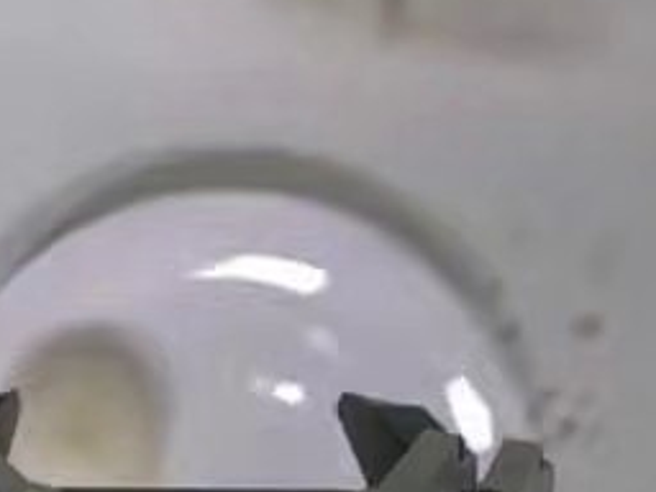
At what distance from the camera does the point at (398, 129) appear in m? Tell me briefly. -> 0.457 m, roughly.
At what distance from the camera does the point at (652, 347) appear in m? Tell me briefly. -> 0.494 m, roughly.
At what distance from the camera does the point at (342, 129) appear in m? Tell me briefly. -> 0.450 m, roughly.
At what distance from the camera does the point at (631, 24) appear in m? Tell me briefly. -> 0.482 m, roughly.
At what distance from the camera does the point at (131, 201) appear in m? Tell me briefly. -> 0.426 m, roughly.
At what distance from the camera does the point at (593, 213) appear in m? Tell me briefly. -> 0.483 m, roughly.
